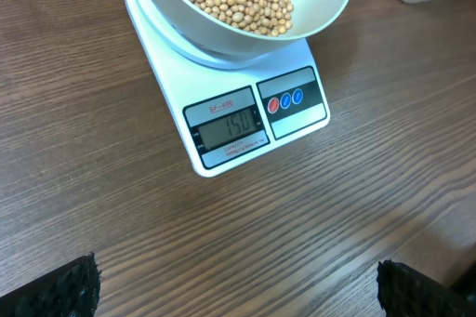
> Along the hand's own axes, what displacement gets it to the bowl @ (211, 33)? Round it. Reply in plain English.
It needs 2 cm left, 6 cm up and 14 cm forward.
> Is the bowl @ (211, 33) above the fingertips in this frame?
Yes.
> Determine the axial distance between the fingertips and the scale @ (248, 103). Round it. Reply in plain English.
Looks like 19 cm.
